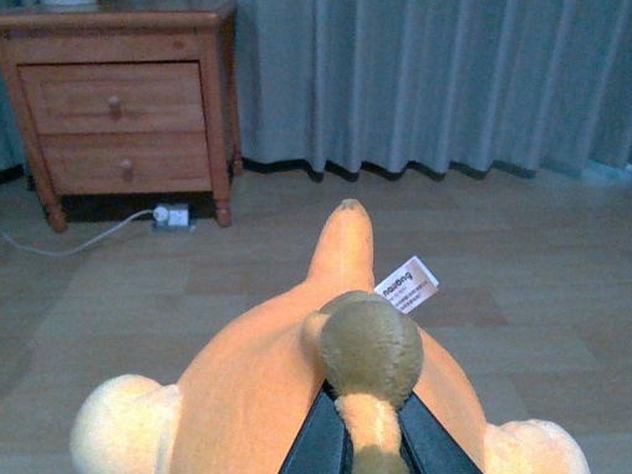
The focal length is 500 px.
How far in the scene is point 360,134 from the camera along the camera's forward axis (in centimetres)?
139.7

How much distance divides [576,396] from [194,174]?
36.12 inches

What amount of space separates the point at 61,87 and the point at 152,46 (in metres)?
0.22

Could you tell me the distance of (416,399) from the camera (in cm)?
8.9

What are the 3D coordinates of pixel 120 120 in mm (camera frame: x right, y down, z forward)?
(-436, -259, 1113)

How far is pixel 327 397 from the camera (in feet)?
0.29

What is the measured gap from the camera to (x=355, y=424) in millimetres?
77

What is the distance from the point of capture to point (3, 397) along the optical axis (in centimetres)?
79.5

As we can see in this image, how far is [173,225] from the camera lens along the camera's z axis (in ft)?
4.21

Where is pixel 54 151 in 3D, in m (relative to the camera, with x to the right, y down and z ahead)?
(-0.592, -0.193, 1.125)

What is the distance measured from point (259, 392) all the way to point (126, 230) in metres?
1.29

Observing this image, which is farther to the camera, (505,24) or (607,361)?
(505,24)

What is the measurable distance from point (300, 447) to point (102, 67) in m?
1.15

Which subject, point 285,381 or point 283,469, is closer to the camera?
point 283,469

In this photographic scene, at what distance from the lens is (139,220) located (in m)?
1.33

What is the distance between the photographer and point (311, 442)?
7.6cm

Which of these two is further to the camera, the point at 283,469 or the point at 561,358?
the point at 561,358

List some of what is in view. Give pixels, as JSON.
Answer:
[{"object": "white printed label", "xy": [407, 286]}]
